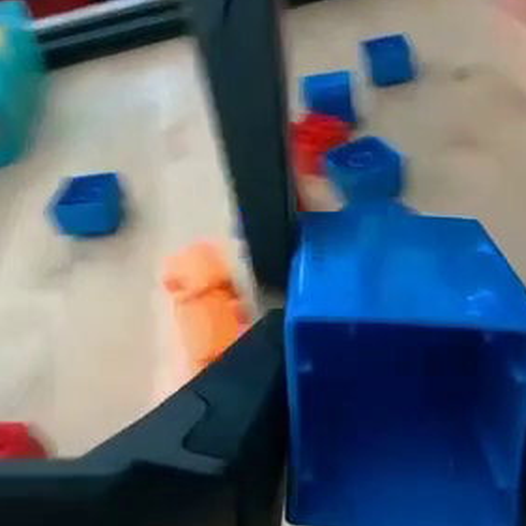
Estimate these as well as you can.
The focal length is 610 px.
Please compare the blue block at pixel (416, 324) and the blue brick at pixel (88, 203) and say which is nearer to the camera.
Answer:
The blue block
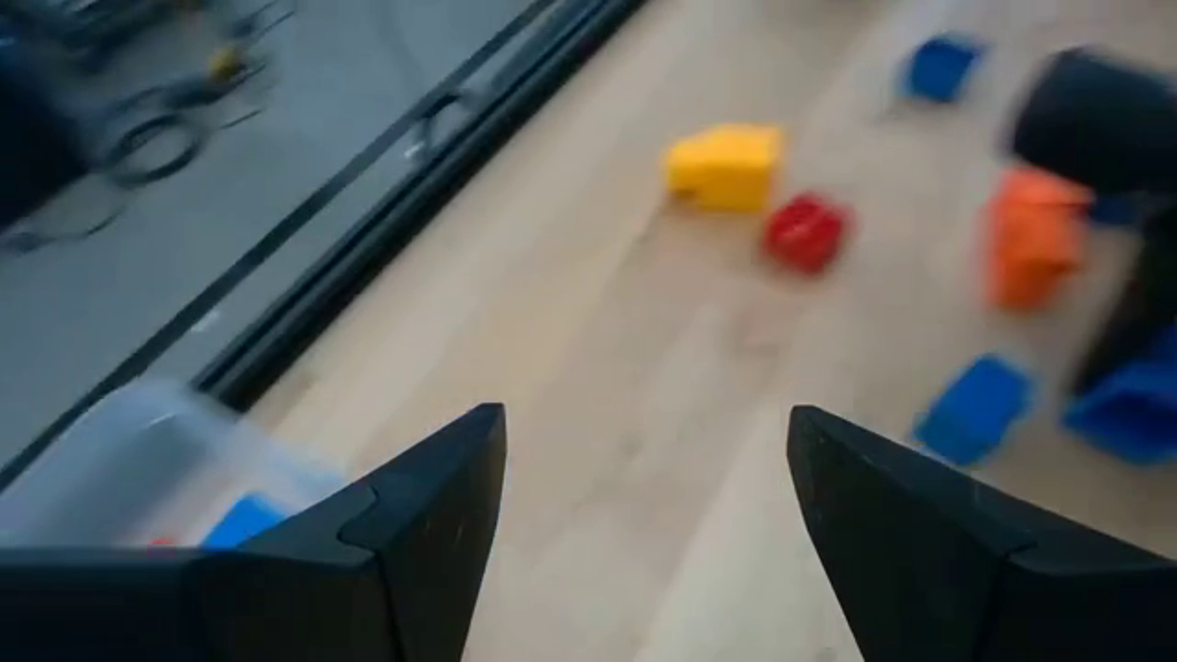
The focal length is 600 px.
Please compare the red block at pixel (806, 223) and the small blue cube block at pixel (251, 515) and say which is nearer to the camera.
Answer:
The small blue cube block
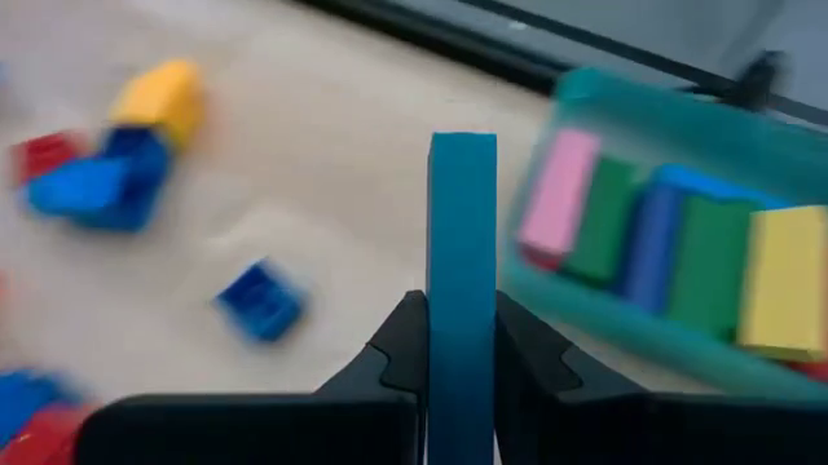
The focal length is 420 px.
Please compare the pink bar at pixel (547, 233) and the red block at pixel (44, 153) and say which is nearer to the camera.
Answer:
The pink bar
